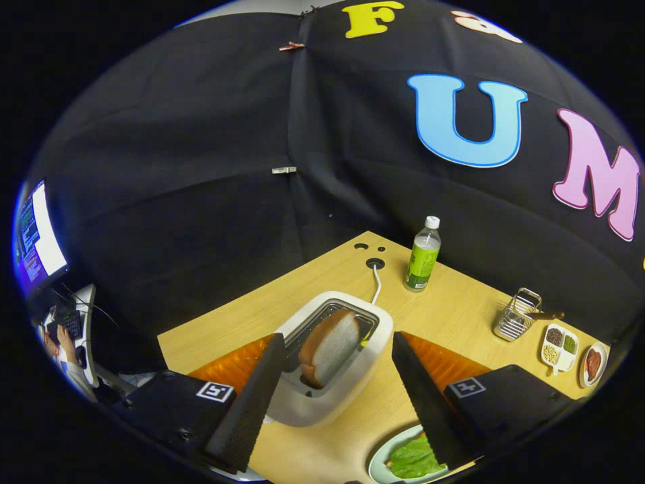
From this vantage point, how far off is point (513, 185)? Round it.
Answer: ~15 in
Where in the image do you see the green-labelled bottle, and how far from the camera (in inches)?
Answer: (422, 255), 19 in
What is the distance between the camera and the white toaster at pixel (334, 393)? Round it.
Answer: ~7 in
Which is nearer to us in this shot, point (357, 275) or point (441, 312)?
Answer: point (441, 312)
